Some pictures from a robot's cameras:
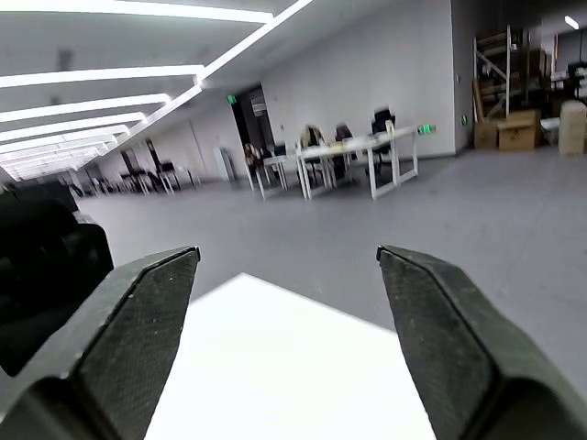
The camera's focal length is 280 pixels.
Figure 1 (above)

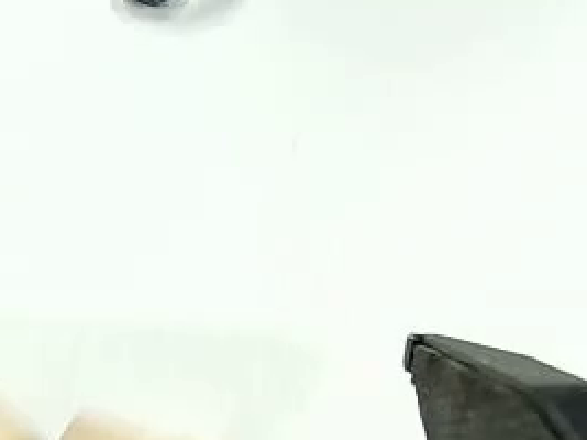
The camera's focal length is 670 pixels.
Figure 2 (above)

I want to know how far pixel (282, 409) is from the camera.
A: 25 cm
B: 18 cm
B
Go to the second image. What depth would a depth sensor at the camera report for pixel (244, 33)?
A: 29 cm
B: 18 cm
A
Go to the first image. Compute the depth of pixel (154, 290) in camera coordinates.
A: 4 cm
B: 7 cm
B
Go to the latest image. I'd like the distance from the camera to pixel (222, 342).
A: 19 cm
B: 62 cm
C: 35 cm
A
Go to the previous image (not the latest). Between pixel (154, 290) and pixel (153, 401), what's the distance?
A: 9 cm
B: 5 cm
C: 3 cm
C
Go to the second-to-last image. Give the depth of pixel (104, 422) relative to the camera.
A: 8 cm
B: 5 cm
B
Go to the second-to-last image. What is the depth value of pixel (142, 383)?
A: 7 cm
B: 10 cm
A
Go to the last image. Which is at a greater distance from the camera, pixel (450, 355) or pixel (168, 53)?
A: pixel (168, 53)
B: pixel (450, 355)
A
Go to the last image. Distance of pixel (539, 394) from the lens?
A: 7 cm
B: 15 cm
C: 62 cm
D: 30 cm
A
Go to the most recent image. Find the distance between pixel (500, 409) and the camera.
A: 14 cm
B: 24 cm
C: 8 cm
C
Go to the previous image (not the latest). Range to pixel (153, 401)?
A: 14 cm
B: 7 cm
B
